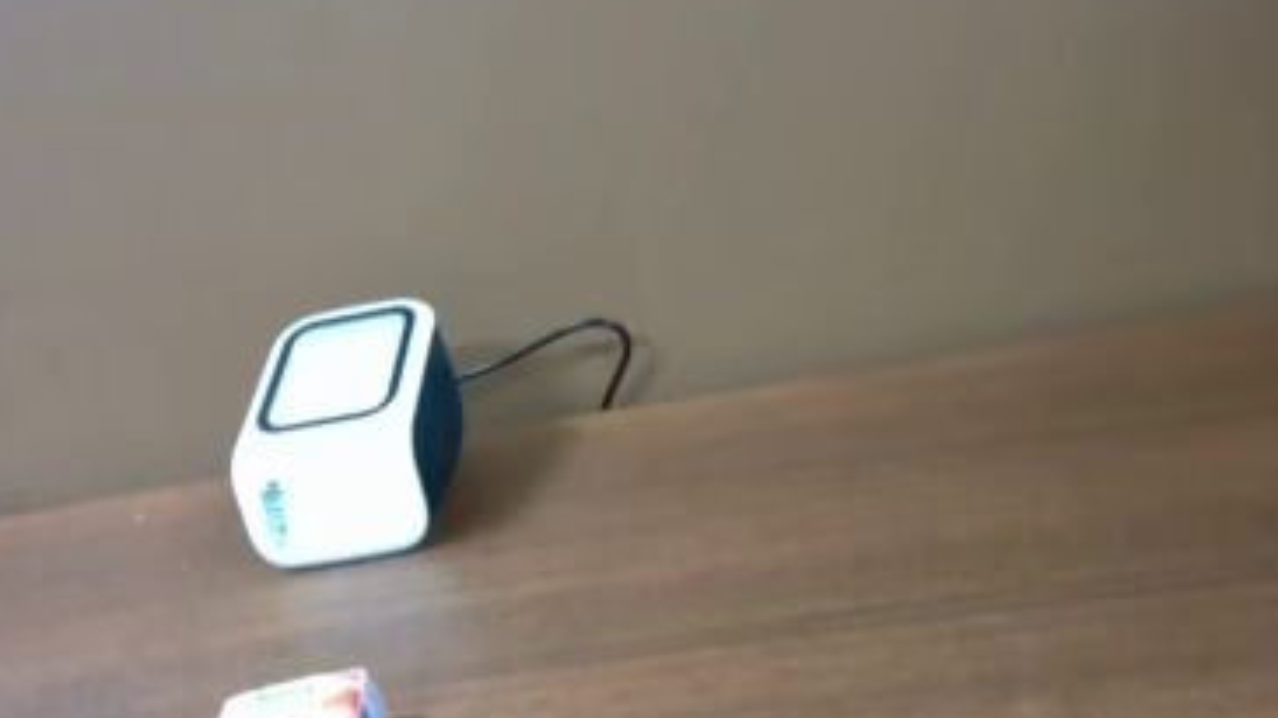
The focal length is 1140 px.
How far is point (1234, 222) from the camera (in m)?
0.61
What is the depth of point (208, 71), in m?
0.58
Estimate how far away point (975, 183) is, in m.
0.60
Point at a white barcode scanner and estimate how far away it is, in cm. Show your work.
Pixel: (344, 457)
Opposite edges: (231, 453), (459, 415)
Span in the image = √((459 - 231)² + (453 - 415)²) = 231 px
True span ≈ 10.7 cm
Distance from the camera = focal length · true span / span in the image = 1140 · 10.7 / 231 = 52.8 cm
